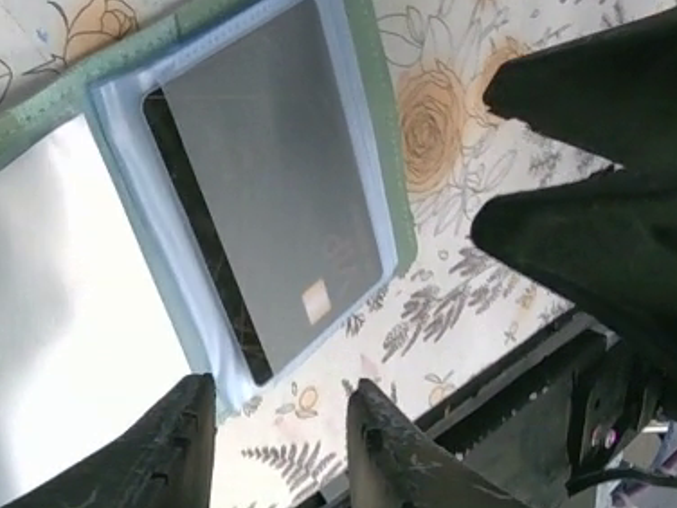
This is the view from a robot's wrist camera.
[INFO] depth to the surface at x=153, y=418: 11.3 centimetres
[INFO] lens-to-surface at x=494, y=445 distance: 33.9 centimetres
[INFO] camera range to the surface at x=449, y=496: 8.7 centimetres
[INFO] closest between the surface at x=65, y=505 and the surface at x=204, y=265: the surface at x=65, y=505
[INFO] lens-to-surface at x=130, y=31 distance: 16.4 centimetres
[INFO] the surface at x=146, y=9 depth estimate: 16.6 centimetres
